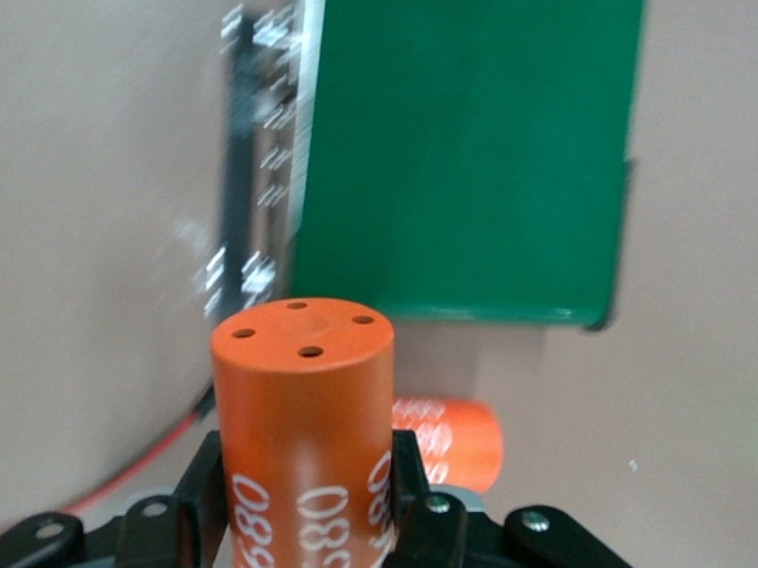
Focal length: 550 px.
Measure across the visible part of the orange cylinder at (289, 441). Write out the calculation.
Real span ≈ 3.9 cm
Edge pixels: (221, 441), (390, 441)
Span in pixels = 390 - 221 = 169 px
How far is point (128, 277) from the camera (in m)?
0.249
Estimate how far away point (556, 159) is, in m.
0.231
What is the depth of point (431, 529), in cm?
10.6
